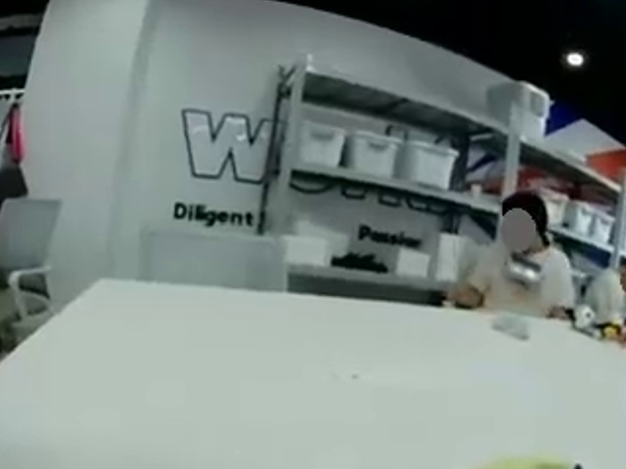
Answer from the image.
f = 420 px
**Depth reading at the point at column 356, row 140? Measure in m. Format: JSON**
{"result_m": 2.34}

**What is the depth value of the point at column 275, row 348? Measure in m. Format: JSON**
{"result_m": 0.64}

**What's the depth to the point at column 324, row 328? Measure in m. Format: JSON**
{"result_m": 0.80}

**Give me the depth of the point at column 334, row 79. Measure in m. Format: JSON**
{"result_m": 2.31}

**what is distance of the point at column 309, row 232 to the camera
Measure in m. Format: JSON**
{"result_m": 2.45}

